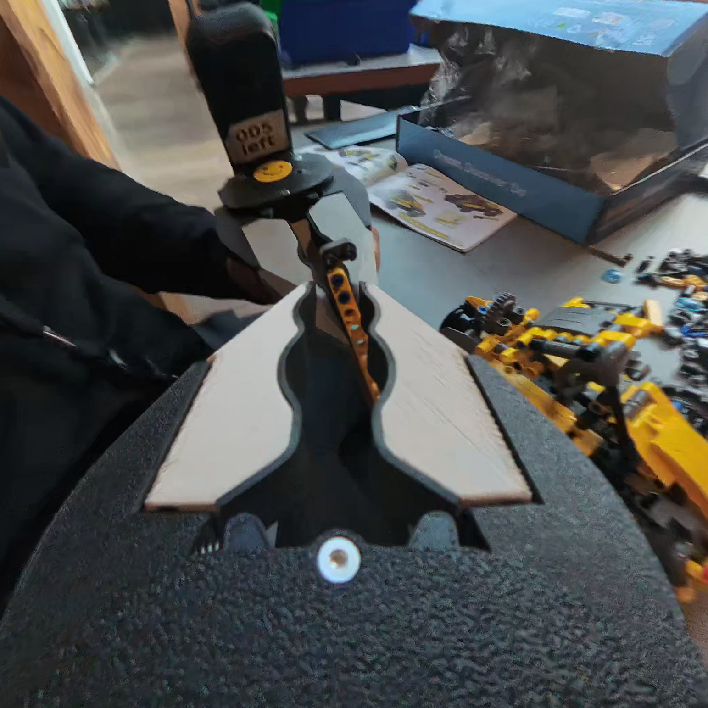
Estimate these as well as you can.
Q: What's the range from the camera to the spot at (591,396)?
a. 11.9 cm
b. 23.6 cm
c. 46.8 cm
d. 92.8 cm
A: b.
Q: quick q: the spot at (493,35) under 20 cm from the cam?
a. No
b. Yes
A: a.
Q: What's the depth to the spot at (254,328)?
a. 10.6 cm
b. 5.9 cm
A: a.
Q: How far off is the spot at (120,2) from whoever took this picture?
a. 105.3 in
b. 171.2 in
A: b.
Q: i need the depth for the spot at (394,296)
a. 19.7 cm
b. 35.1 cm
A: b.
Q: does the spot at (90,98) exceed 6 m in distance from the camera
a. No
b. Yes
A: a.
